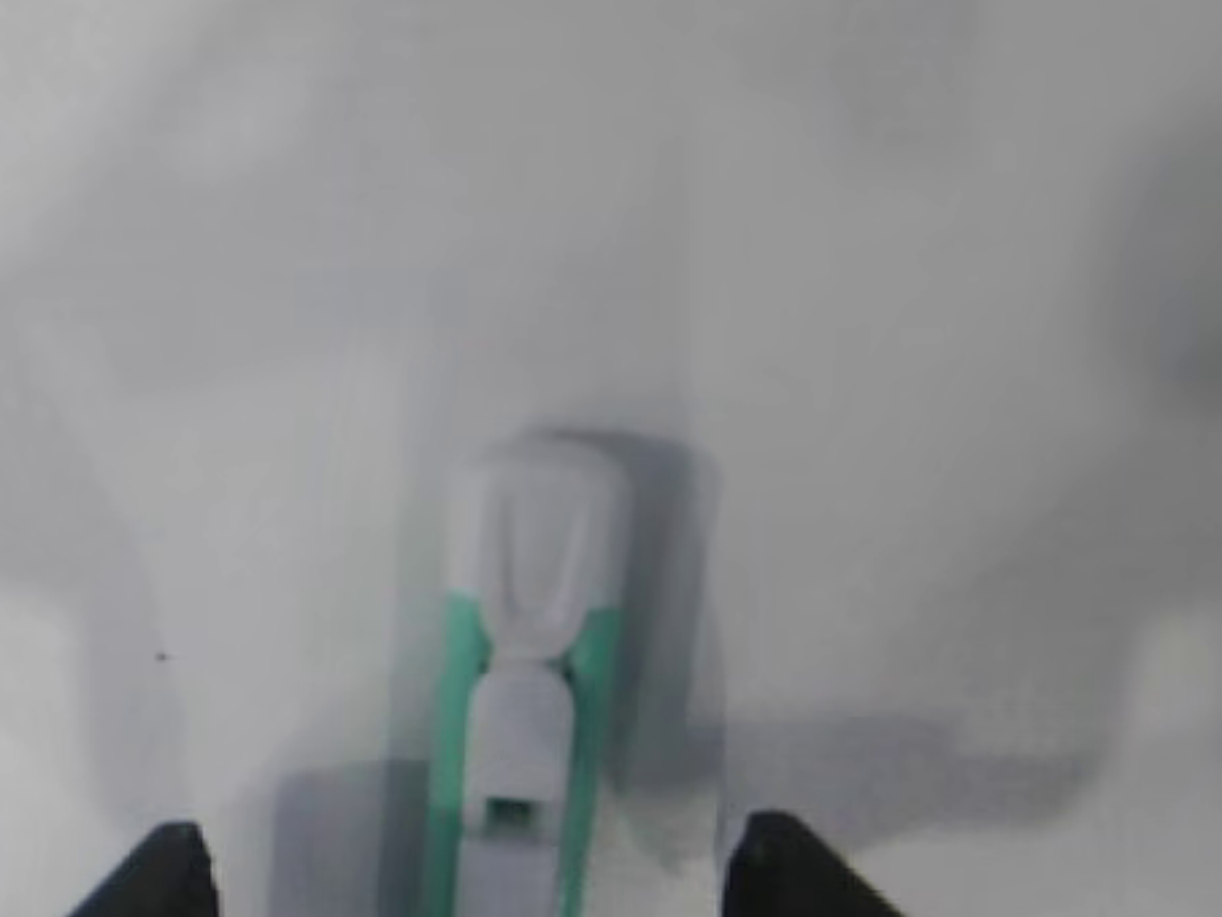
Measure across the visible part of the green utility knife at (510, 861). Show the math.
True span ~ 1.4 cm
Edge pixels: (424, 854), (583, 868)
Apparent span = sqrt((583 - 424)**2 + (868 - 854)**2) = 160 px
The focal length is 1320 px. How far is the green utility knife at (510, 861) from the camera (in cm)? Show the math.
Distance from the camera = focal length * true span / apparent span = 1320 * 1.4 / 160 = 11.5 cm
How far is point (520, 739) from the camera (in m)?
0.11
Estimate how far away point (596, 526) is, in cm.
10.9
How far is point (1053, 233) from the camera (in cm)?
11.4
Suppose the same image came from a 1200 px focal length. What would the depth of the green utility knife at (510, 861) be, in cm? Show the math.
Distance from the camera = focal length * true span / apparent span = 1200 * 1.4 / 160 = 10.5 cm
